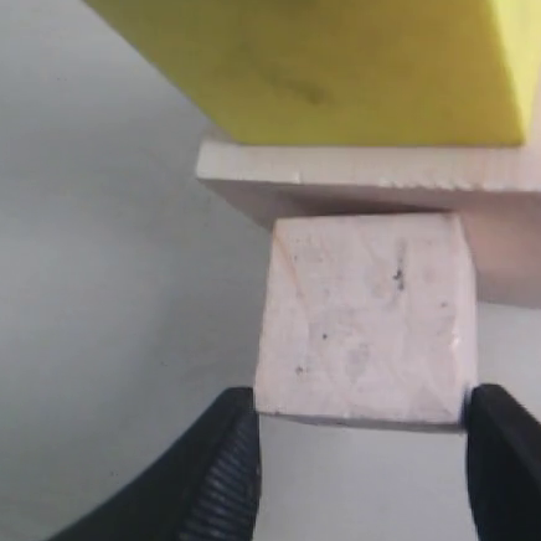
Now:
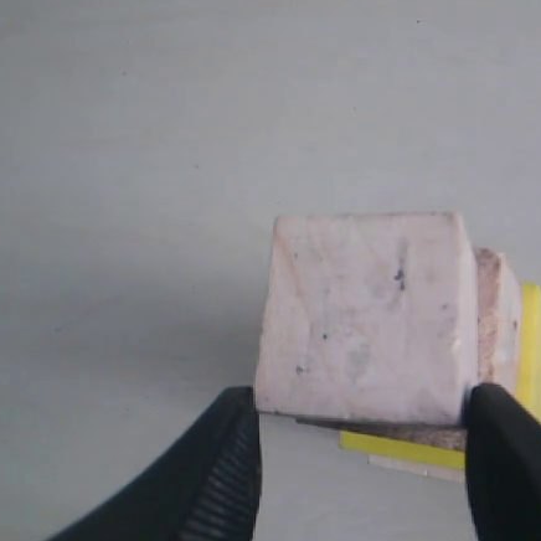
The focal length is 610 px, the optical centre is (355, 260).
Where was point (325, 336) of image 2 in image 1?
moved
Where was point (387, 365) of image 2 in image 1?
moved
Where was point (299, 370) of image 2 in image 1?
moved
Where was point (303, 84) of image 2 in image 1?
out of view
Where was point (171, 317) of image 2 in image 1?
[11, 119]
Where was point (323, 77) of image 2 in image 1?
out of view
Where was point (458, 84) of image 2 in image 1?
out of view
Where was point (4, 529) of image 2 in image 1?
out of view
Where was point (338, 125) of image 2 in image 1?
out of view
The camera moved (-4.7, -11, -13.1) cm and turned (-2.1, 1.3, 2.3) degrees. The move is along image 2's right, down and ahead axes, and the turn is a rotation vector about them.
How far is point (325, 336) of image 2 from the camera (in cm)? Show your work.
In image 1: it moved, so can't triangulate
Depth ≈ 11.2 cm
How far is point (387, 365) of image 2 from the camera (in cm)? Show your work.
In image 1: it moved, so can't triangulate
Depth ≈ 10.8 cm
